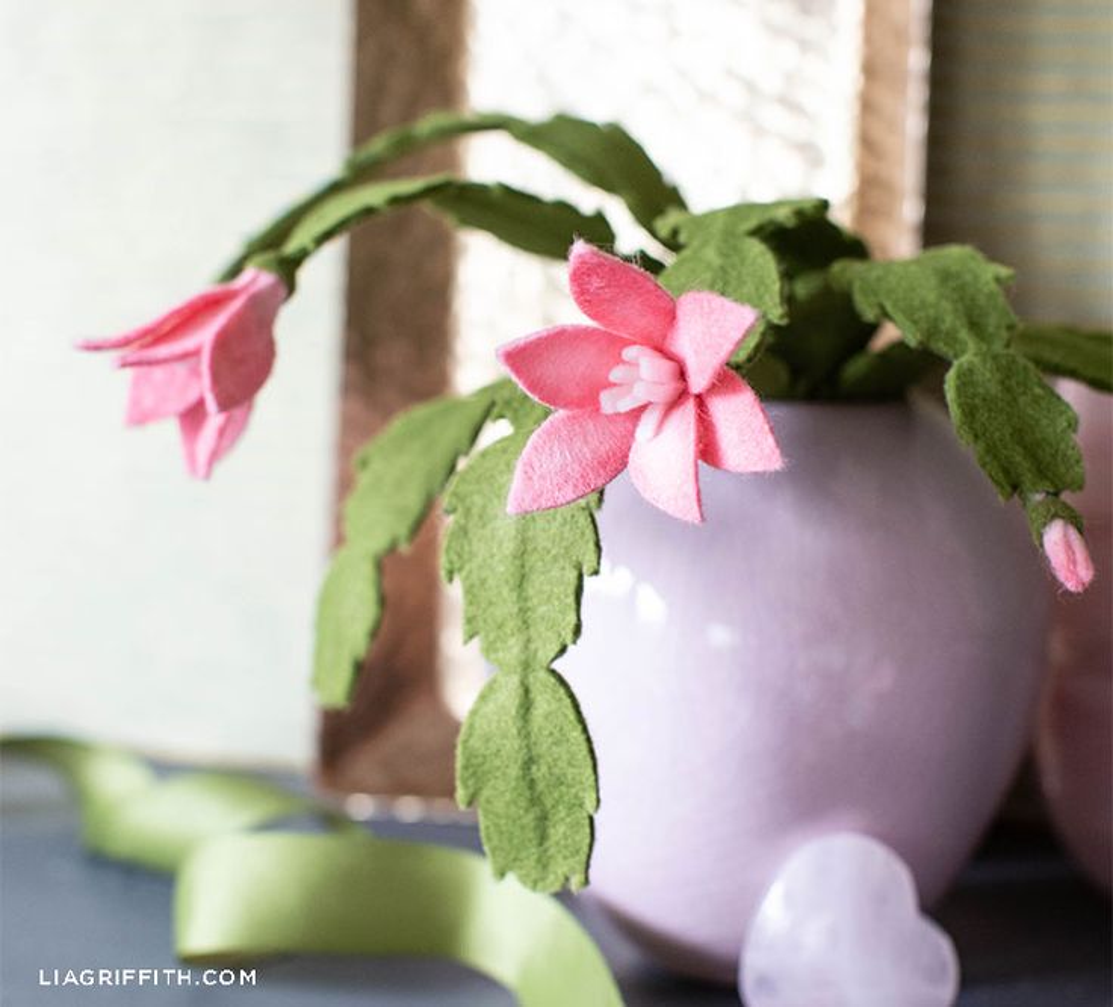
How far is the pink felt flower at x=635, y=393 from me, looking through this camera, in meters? 0.496 m.
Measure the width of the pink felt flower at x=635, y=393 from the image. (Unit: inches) Maybe 2.0 in.
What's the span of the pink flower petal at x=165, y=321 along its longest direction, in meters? Estimated 0.038 m.
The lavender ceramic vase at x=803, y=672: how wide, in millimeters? About 115 mm.
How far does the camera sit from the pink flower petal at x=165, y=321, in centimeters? I'd say 55.0 cm.
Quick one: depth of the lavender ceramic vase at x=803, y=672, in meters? Looks like 0.555 m.
